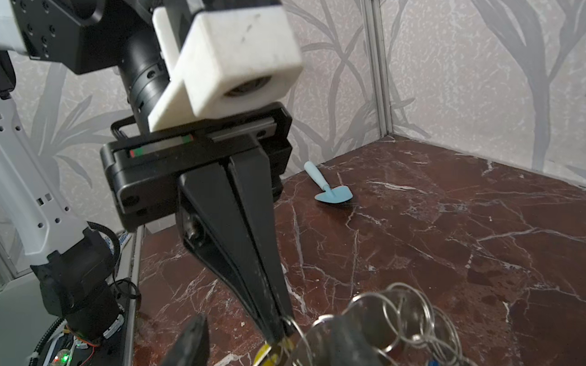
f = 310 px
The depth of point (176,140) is 14.6 cm.
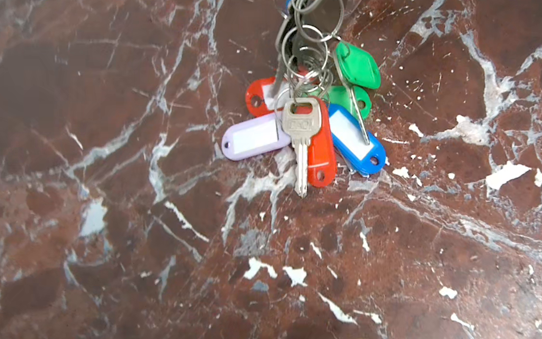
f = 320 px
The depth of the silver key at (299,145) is 18.9 cm.
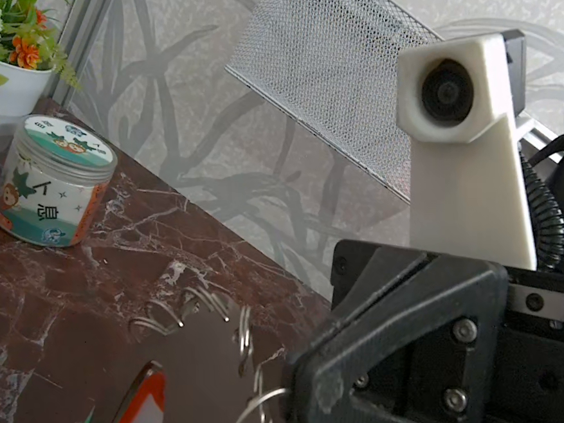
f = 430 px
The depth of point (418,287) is 13.2 cm.
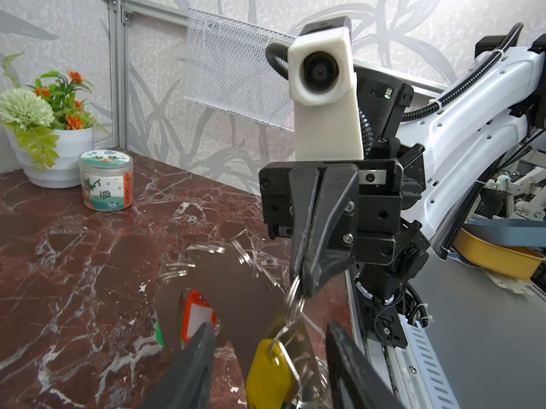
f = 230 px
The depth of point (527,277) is 58.2 cm.
